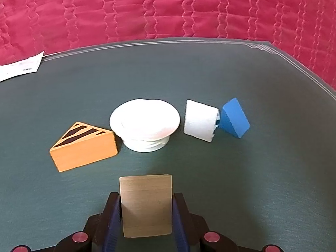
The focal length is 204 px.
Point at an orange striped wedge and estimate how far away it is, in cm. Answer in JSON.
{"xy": [84, 148], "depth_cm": 17.1}
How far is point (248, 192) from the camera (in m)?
0.155
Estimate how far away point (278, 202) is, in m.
0.143
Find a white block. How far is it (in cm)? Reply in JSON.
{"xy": [200, 121], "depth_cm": 18.6}
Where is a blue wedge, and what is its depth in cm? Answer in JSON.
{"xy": [235, 118], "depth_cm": 20.1}
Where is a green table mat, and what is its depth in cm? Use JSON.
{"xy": [14, 210], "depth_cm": 14.6}
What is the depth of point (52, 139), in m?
0.214
